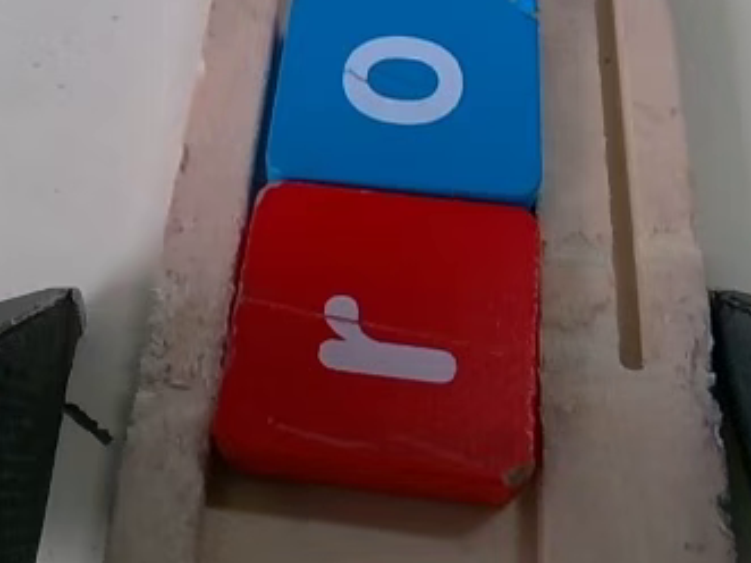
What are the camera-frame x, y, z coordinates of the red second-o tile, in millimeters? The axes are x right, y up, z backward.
(7, -11, -88)
